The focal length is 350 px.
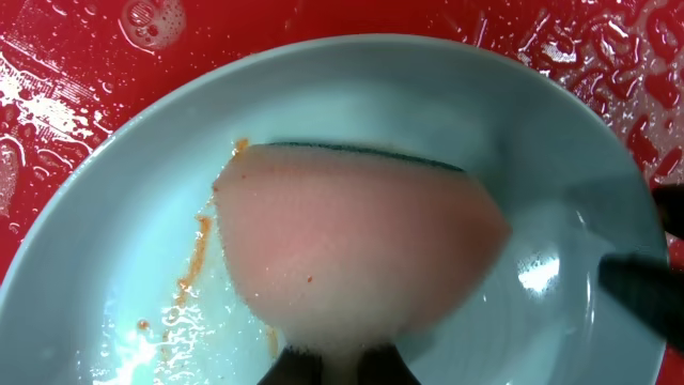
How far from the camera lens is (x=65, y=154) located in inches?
3.32

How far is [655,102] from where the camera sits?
11.2cm

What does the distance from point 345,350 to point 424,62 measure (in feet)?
0.222

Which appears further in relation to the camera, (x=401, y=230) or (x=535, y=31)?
(x=535, y=31)

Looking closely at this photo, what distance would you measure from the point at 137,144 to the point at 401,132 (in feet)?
0.215

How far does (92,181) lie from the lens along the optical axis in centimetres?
8.1

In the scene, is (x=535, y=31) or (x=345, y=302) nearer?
(x=345, y=302)

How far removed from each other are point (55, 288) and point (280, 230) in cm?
6.2

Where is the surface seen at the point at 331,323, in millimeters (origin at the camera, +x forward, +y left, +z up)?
(70, 2, -26)

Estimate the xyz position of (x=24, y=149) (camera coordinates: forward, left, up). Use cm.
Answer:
(8.3, 7.7, 1.1)

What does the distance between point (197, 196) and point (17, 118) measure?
44 mm

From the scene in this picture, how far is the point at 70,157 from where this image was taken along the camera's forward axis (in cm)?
8.5

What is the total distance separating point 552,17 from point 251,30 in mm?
84

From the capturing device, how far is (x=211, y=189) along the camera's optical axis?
0.298 feet

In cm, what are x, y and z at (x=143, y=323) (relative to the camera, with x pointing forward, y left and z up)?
(9.6, 5.6, -3.6)

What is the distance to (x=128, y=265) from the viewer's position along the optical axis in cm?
9.2

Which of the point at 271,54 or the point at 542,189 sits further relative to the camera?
the point at 542,189

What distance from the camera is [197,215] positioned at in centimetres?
9.2

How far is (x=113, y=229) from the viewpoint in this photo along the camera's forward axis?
0.087 metres

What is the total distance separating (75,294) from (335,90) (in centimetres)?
8.5

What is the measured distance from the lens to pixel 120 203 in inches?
3.37
